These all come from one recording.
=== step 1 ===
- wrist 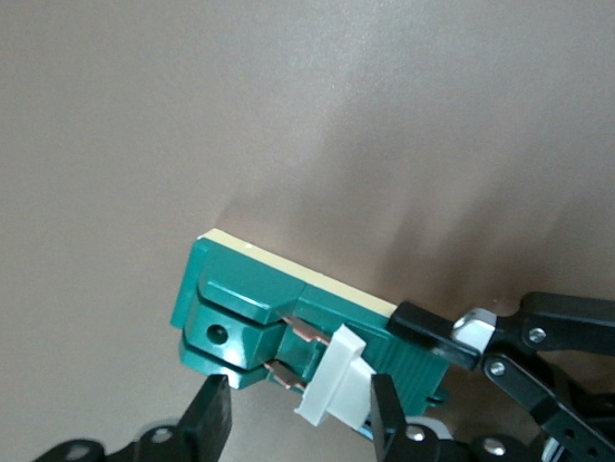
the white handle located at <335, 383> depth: 16.3 centimeters.
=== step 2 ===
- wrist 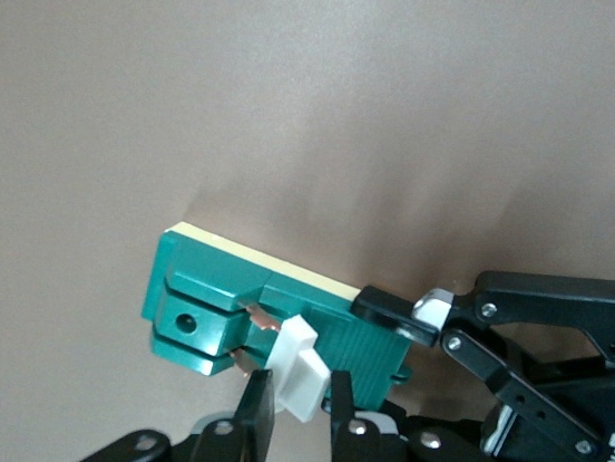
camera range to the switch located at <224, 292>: 16.5 centimeters.
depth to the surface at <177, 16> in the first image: 18.9 centimeters.
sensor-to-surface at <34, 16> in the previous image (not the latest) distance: 20.5 centimeters.
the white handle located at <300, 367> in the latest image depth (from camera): 16.1 centimeters.
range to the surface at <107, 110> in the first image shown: 20.5 centimeters.
